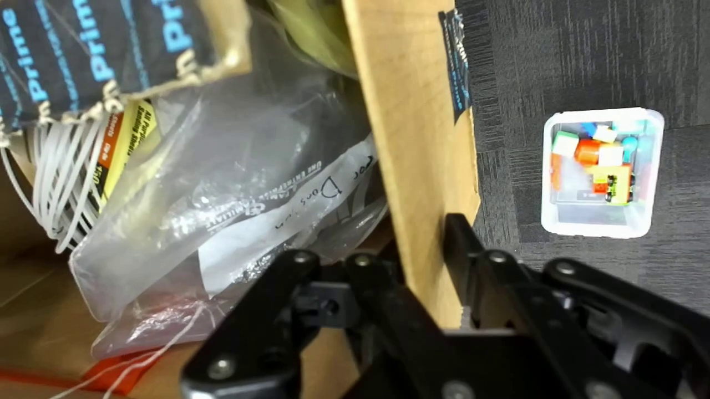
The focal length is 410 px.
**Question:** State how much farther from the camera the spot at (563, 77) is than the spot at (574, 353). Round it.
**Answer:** 40 inches

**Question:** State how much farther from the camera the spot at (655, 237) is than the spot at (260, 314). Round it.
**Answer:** 41 inches

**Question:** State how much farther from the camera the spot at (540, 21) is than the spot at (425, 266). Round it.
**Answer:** 37 inches

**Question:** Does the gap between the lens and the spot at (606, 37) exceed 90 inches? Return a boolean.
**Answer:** False

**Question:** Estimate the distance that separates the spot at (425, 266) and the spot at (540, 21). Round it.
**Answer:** 45 inches

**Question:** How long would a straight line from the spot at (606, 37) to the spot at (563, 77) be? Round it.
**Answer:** 5 inches

